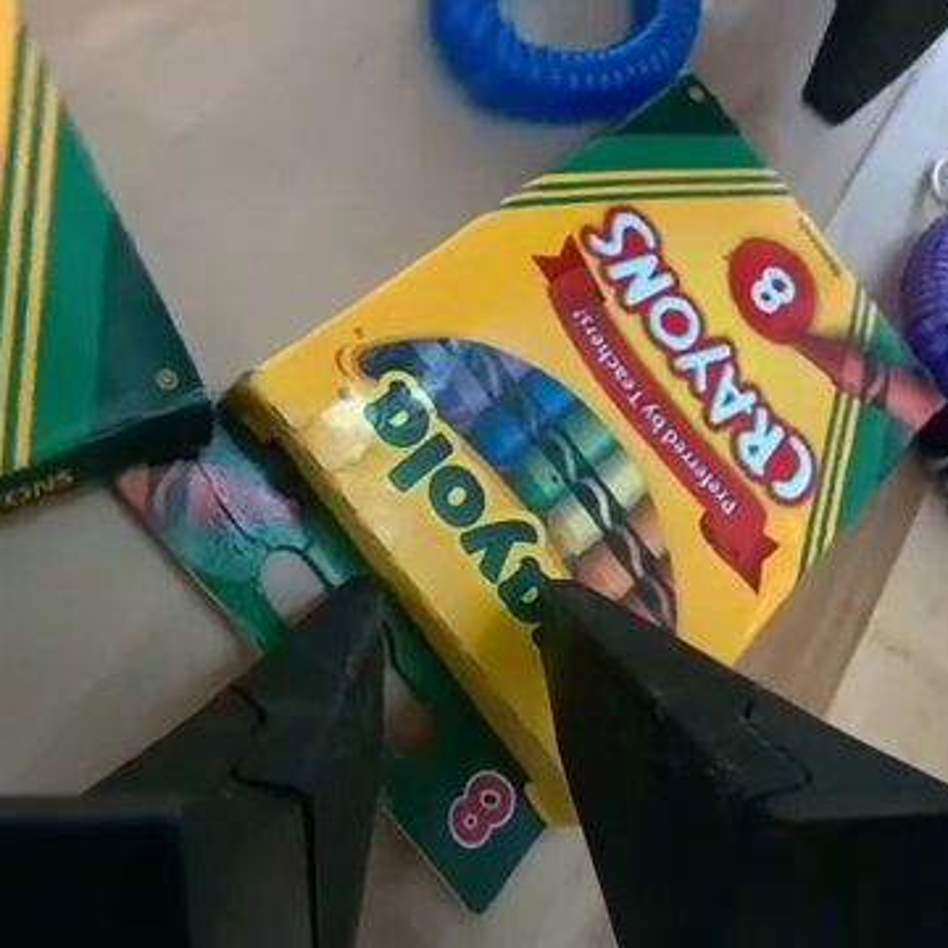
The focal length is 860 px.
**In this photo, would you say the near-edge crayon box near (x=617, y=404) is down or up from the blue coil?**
Down.

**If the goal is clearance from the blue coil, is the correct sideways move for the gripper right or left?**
Left.

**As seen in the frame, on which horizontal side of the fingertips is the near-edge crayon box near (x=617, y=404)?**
Right.

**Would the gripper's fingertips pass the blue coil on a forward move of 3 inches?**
Yep.

